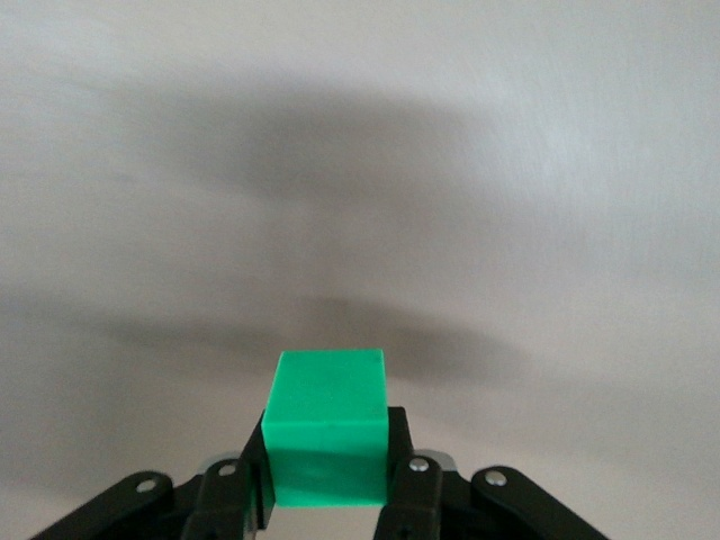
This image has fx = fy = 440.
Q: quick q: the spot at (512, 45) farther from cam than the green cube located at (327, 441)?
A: Yes
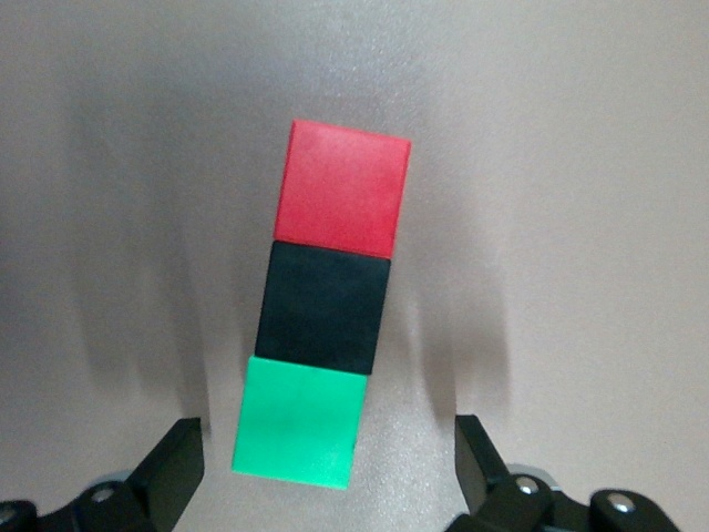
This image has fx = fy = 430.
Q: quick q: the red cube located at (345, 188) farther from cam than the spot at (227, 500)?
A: No
